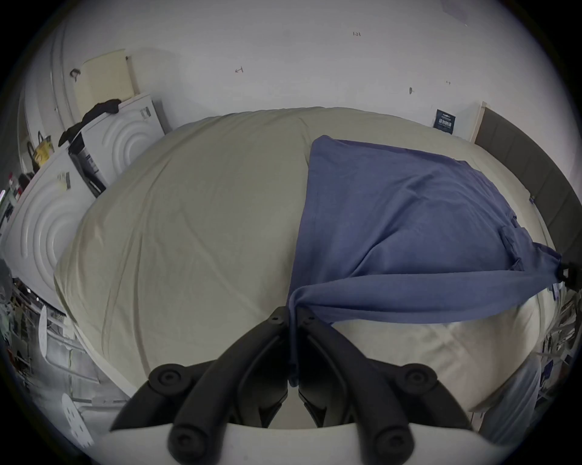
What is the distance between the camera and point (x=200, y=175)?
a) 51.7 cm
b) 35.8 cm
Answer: b
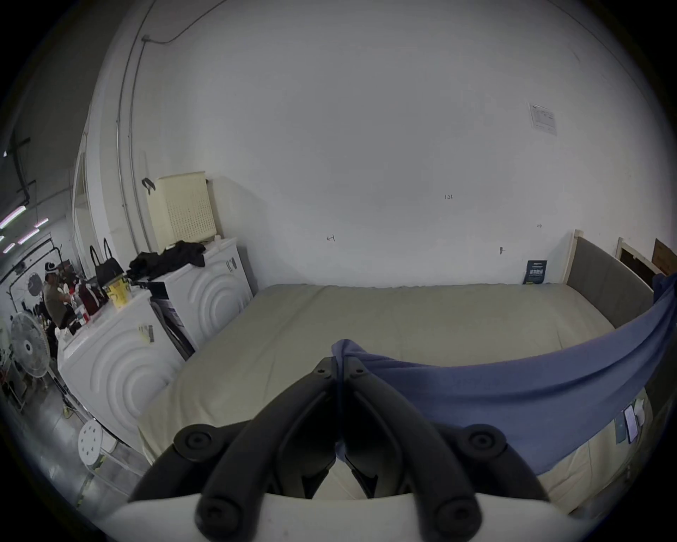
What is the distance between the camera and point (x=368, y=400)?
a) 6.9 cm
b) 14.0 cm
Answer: a
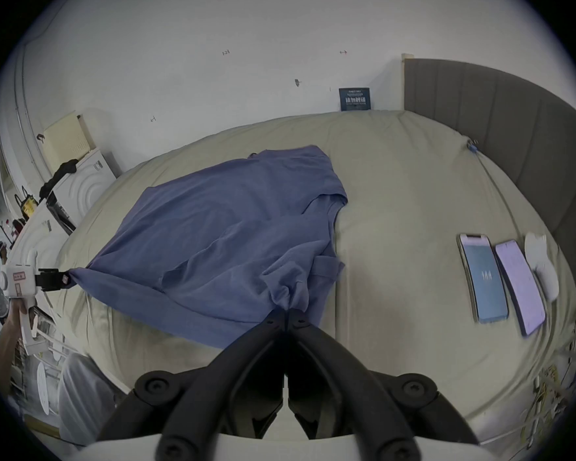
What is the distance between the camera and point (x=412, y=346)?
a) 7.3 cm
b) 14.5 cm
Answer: b
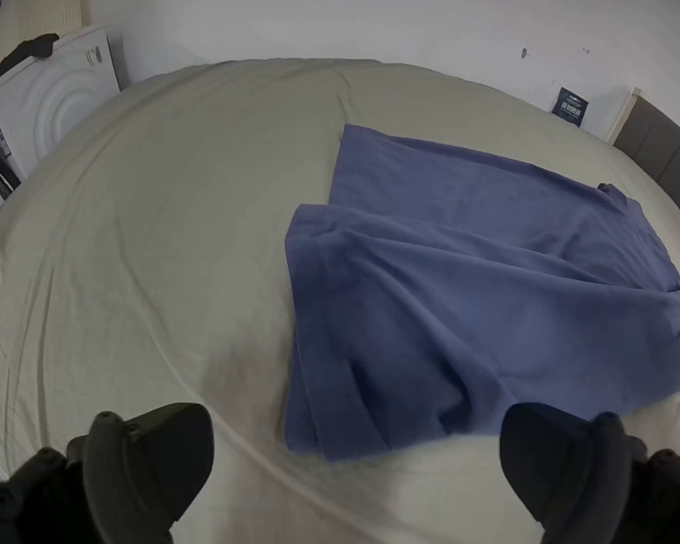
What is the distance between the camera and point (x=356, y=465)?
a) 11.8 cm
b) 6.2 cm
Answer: a
